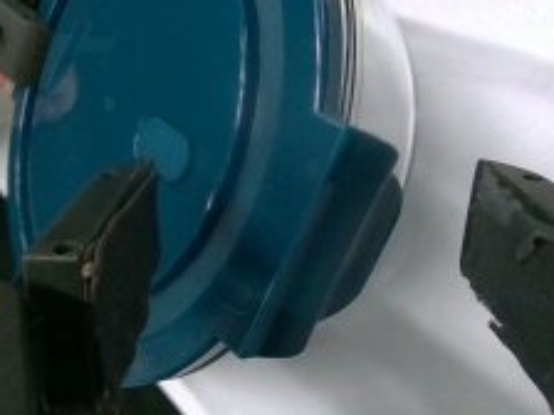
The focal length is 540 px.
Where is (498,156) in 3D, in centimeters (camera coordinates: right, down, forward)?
(7.6, -1.8, 18.6)

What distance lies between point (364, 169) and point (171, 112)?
0.195ft

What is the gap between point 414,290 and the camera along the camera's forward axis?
17.7cm

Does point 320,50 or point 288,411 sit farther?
point 288,411

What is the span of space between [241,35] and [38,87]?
0.105 m

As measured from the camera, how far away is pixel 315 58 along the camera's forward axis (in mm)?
109

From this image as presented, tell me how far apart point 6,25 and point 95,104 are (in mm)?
53

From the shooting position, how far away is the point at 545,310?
77mm

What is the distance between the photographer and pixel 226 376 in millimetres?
188

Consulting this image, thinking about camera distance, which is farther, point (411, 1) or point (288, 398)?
point (411, 1)

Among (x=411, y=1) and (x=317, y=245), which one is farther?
(x=411, y=1)

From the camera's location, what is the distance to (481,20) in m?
0.216

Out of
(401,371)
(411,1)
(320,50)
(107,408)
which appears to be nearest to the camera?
(107,408)

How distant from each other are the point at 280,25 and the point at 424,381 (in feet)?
0.362

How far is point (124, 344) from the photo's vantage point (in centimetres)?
8.1

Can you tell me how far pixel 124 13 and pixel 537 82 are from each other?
0.145m

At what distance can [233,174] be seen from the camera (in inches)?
4.82

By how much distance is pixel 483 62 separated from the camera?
206mm

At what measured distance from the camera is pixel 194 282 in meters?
0.128

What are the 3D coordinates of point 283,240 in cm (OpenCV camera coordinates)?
(0.1, 0.7, 10.9)

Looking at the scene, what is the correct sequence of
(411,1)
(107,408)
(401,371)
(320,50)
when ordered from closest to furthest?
(107,408)
(320,50)
(401,371)
(411,1)

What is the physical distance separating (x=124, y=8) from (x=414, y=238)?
4.72 inches

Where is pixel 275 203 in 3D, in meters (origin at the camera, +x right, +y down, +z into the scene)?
(0.000, -0.001, 0.111)
